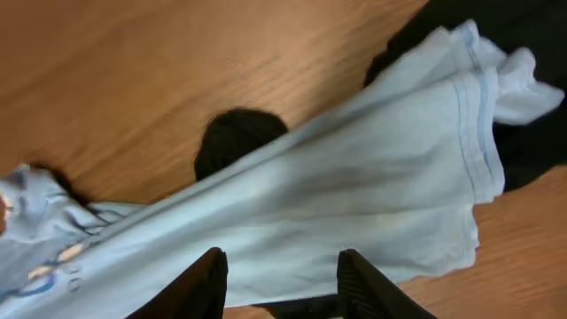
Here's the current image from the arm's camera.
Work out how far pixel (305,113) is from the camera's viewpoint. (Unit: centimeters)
It's 31.4 cm away.
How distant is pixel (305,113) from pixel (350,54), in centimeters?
It comes to 7.6 cm.
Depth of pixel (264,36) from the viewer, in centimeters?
30.0 cm from the camera.
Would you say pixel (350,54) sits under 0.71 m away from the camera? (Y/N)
Y
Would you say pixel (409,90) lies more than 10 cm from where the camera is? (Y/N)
Y
